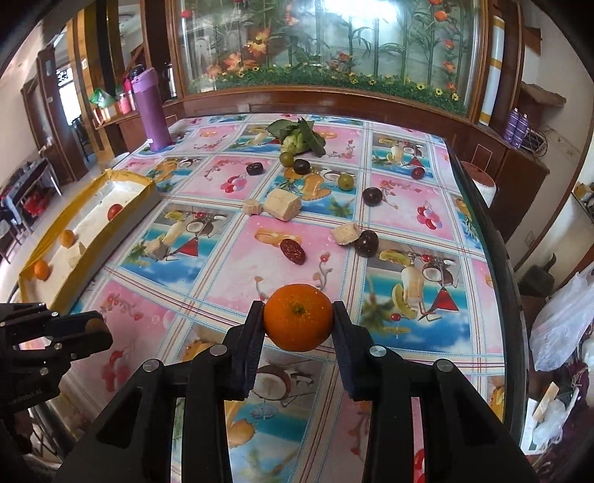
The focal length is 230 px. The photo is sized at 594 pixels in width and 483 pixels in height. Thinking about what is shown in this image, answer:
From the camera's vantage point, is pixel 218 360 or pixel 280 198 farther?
pixel 280 198

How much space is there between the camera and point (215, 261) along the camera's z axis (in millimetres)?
238

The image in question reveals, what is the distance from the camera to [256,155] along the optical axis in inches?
15.66

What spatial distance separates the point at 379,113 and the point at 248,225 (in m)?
1.118

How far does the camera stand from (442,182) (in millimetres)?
344

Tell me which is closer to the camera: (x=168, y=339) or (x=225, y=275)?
(x=168, y=339)

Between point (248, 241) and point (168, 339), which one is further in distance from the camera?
point (248, 241)

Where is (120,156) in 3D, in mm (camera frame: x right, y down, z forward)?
(-1610, -845, 1525)

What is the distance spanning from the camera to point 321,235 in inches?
10.19

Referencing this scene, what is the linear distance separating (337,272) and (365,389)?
0.538 feet

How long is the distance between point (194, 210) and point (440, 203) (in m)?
0.369

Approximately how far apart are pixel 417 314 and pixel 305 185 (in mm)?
230

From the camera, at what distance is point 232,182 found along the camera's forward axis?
13.24 inches

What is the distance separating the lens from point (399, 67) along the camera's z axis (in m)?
0.841

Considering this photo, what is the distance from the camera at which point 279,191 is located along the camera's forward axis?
26.6 centimetres

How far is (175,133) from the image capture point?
1.739 ft

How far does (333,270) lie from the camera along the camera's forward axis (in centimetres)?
22.8

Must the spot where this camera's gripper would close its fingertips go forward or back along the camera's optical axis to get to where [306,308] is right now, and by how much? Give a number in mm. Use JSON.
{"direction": "back", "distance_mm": 28}

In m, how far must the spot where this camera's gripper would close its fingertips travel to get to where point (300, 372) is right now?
0.071

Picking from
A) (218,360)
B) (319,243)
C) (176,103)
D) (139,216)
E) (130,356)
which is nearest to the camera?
(218,360)

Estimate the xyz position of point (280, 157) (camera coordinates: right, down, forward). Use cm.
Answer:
(-2.4, -15.1, 36.0)

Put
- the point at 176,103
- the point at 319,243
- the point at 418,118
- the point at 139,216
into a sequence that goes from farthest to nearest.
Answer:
the point at 176,103, the point at 418,118, the point at 139,216, the point at 319,243

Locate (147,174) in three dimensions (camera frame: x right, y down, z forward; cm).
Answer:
(-31.0, -15.6, 39.0)

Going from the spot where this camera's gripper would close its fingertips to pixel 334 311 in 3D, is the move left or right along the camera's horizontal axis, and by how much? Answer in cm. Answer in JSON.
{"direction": "right", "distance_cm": 1.8}

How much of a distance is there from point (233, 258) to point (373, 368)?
0.644 feet

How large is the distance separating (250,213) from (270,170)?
116 millimetres

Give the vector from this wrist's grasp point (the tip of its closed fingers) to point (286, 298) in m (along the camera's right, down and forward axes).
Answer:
(-0.005, -0.013, -0.023)
